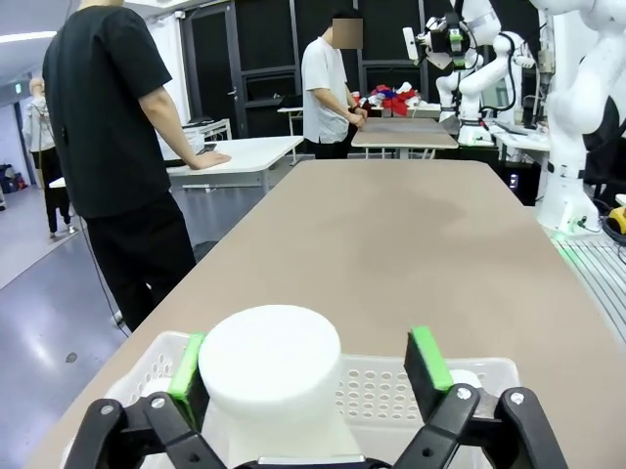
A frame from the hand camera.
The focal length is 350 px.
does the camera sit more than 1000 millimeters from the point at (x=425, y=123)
yes
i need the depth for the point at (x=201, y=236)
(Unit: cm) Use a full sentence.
The z-distance from the camera to the point at (x=201, y=236) is 298 centimeters.
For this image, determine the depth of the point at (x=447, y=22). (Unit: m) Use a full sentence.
From the lens, the point at (x=447, y=22) is about 0.61 meters away.
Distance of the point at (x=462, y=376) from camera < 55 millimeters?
no
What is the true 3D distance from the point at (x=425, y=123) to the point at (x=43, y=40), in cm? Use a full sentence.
distance from the point at (x=425, y=123) to the point at (x=43, y=40) is roughly 582 centimeters
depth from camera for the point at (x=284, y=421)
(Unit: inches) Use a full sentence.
The point at (x=284, y=421) has a depth from the camera of 4 inches.
